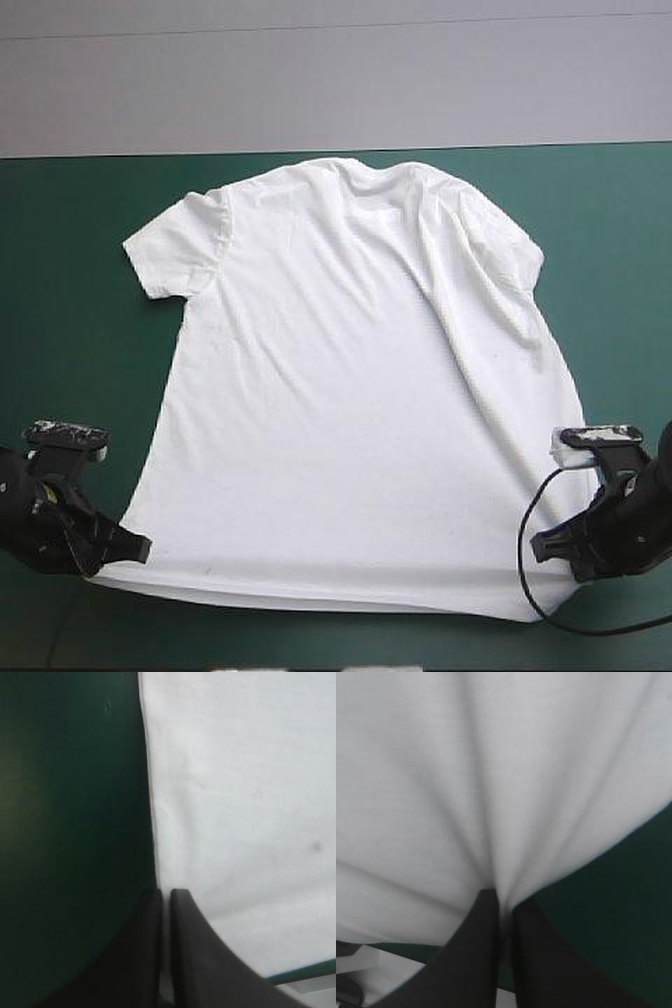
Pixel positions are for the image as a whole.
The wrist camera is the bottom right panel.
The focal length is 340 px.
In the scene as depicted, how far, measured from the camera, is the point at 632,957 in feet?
0.55

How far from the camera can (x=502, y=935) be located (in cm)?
11.5

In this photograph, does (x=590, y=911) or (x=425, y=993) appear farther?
(x=590, y=911)

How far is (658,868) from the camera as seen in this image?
0.482ft

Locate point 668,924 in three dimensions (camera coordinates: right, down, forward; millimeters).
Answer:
(72, 37, 157)

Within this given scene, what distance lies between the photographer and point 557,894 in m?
0.16

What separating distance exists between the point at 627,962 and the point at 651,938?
0.059 ft

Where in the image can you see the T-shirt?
[486,777]

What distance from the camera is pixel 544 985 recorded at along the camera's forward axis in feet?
0.22

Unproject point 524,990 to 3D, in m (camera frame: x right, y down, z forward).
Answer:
(0.004, 0.034, 0.079)

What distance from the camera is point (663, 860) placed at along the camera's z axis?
14.5cm

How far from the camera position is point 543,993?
0.213 ft

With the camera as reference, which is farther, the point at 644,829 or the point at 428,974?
the point at 644,829

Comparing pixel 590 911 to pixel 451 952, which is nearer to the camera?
pixel 451 952

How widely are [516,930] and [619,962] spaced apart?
98 millimetres

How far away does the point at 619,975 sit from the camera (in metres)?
0.17

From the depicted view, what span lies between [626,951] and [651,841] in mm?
58

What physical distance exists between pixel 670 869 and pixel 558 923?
0.06m
